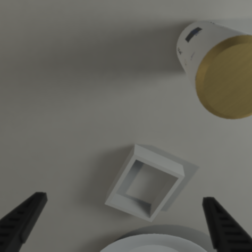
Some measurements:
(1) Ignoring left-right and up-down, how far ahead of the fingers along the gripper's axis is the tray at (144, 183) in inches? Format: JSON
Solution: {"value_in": 7.3}
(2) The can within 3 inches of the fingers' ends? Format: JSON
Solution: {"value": false}
